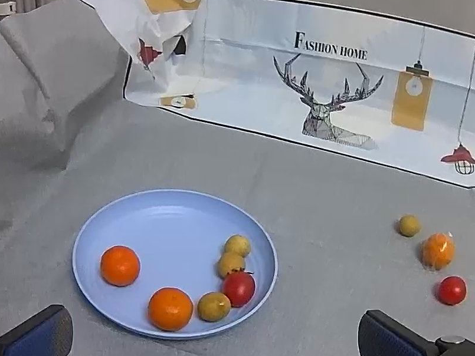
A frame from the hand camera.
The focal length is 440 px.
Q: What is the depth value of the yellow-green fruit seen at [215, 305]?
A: 374 mm
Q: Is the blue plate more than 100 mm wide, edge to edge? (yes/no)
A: Yes
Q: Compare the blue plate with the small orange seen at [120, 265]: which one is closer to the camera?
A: The small orange
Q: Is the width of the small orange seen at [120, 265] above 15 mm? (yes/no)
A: Yes
